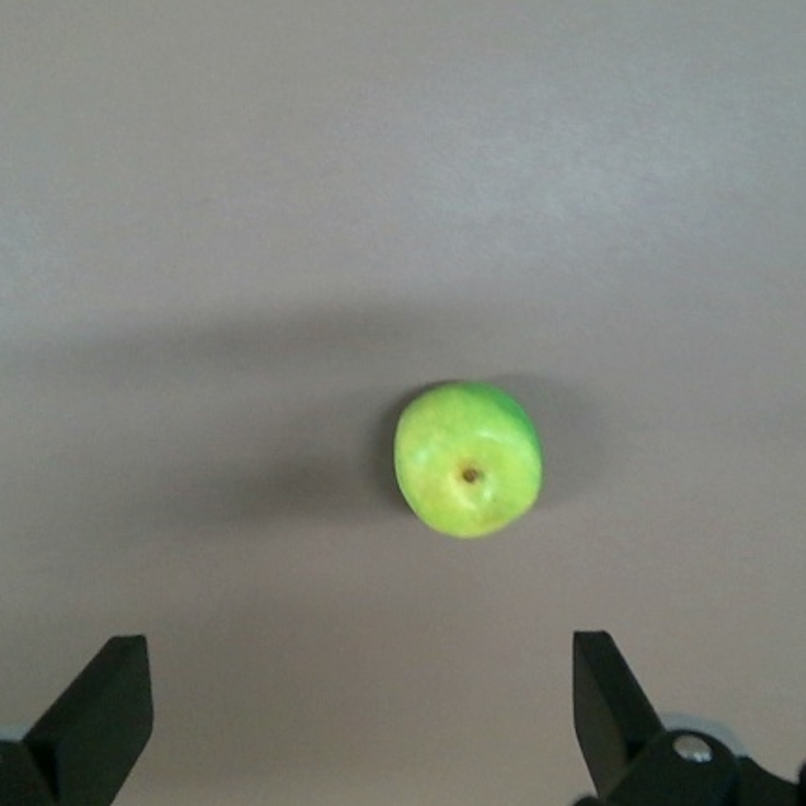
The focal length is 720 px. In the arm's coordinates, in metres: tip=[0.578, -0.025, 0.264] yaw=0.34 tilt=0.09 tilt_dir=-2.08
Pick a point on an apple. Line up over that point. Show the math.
Apple: pixel (465, 446)
Going straight down, the gripper lands at: (411, 431)
Error right in the image ≈ 0.027 m
Error up in the image ≈ -0.005 m
Image right, in the arm's axes = (cos(yaw), sin(yaw)) = (cos(0.34), sin(0.34)) = (0.943, 0.333)
Image up, in the arm's axes = (-sin(yaw), cos(yaw)) = (-0.333, 0.943)
Move = error right × image right + error up × image up = 0.027 × (0.943, 0.333) + (-0.005) × (-0.333, 0.943) = (0.027, 0.004) m
Target = tip + move = (0.578, -0.025) + (0.027, 0.004) = (0.605, -0.021) m
Distance to move = √(0.027² + 0.004²) = 0.027 m
Lined up to begin with (within 0.02 m)? 0.027 ≥ 0.02, so no
